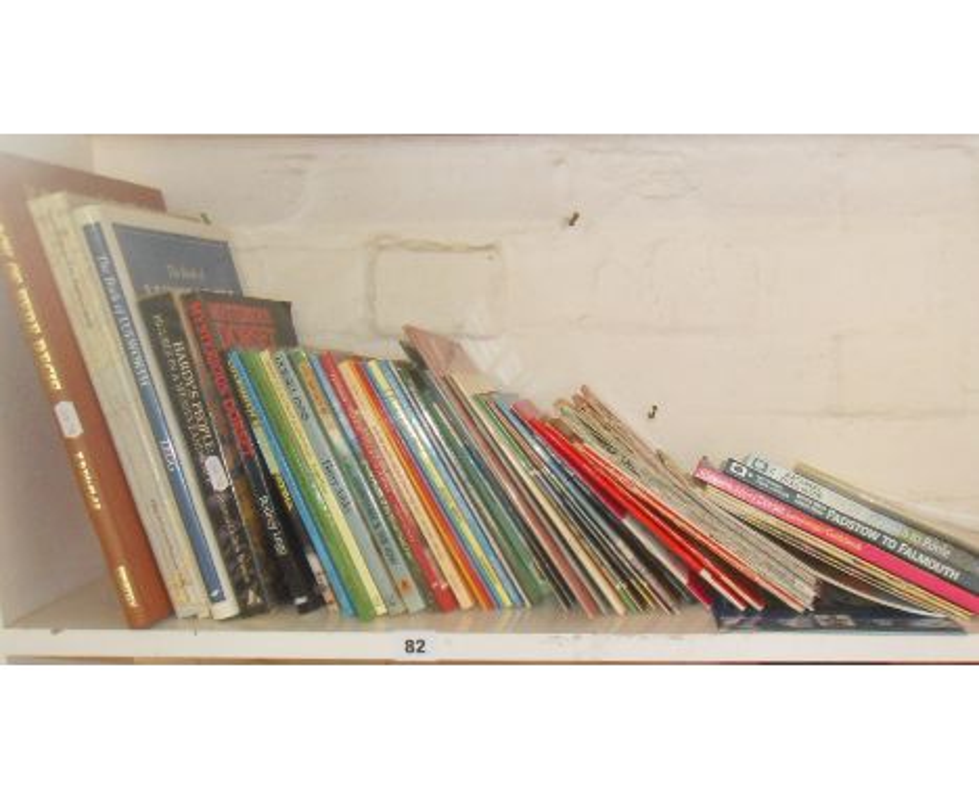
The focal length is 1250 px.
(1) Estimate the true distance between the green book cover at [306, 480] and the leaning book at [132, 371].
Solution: 12.9 centimetres.
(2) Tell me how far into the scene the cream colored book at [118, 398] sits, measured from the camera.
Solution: 78.8 centimetres.
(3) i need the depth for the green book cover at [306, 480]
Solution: 80.3 centimetres.
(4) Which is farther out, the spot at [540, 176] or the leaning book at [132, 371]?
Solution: The spot at [540, 176].
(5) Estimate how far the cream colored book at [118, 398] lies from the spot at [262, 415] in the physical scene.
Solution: 9.0 centimetres.
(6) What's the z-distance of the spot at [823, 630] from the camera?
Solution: 77.1 centimetres.
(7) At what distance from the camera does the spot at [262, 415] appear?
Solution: 80.5 centimetres.
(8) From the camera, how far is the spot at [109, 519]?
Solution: 78.2 centimetres.
